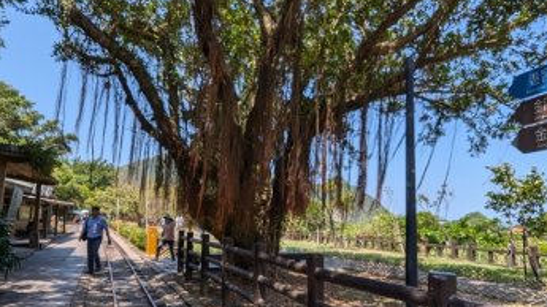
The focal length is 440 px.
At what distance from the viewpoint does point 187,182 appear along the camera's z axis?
22.8ft

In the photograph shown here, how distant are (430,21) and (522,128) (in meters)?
3.55

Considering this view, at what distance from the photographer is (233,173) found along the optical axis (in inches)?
226

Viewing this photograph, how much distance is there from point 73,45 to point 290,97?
334 centimetres

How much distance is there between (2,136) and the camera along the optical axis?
23.4 m

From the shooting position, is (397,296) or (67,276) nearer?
(397,296)

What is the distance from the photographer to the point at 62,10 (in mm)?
6273

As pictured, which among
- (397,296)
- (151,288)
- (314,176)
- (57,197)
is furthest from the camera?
(57,197)

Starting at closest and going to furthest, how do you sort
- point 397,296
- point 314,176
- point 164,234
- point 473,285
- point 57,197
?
1. point 397,296
2. point 314,176
3. point 473,285
4. point 164,234
5. point 57,197

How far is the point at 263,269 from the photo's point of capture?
16.8ft

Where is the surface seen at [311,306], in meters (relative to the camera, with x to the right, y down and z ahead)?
(0.32, 1.31, 3.71)

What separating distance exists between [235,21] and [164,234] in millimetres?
8712

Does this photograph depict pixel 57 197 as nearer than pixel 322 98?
No

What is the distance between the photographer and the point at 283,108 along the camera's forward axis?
552 cm

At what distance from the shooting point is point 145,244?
1942 centimetres

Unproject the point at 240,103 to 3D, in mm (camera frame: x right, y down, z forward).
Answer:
(-525, -772, 6976)

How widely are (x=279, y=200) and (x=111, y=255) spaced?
39.0ft

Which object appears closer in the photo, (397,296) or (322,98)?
(397,296)

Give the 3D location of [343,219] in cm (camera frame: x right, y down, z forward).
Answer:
(92, 88, 580)

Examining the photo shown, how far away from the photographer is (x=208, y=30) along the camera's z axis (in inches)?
199

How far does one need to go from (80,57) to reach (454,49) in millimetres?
5688

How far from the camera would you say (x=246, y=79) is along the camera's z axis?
7.84 meters

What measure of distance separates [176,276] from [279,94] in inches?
247
